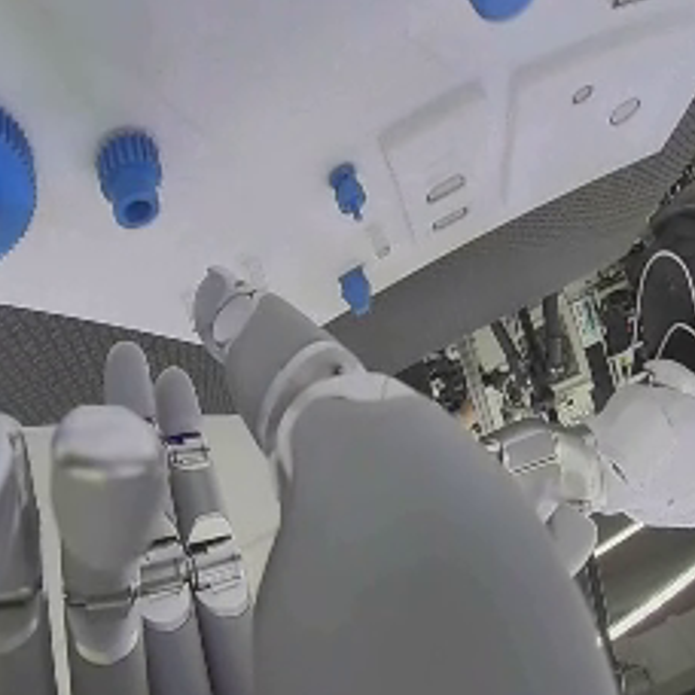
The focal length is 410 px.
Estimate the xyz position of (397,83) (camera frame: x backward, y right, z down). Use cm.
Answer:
(-16.6, 2.3, -8.9)

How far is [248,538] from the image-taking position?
1090 millimetres

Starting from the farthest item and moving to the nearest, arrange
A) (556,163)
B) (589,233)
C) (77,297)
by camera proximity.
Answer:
(589,233) > (556,163) > (77,297)

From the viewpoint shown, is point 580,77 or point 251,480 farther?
point 251,480

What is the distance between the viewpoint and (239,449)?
117.4cm

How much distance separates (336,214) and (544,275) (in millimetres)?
404

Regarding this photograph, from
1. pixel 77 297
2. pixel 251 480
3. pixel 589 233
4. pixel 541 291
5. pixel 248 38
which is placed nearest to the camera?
pixel 248 38

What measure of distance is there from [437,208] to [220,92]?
0.16 metres

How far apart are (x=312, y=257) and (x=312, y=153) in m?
0.09

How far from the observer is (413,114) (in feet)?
0.61

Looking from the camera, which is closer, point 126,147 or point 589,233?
point 126,147

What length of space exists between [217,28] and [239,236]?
4.28 inches

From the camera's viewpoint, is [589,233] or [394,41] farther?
[589,233]

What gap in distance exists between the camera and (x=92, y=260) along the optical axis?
0.554 ft

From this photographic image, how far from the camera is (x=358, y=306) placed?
307mm

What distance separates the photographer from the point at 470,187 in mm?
256

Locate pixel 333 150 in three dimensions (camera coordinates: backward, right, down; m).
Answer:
(-0.189, -0.005, -0.074)

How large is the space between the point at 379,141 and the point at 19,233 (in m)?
0.15

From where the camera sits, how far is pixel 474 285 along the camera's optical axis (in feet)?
1.53

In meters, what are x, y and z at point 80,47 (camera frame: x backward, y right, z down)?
(-0.093, -0.069, -0.072)

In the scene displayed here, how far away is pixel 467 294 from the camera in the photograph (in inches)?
19.14

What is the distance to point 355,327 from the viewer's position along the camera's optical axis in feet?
1.39

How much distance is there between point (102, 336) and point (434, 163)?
0.21 metres
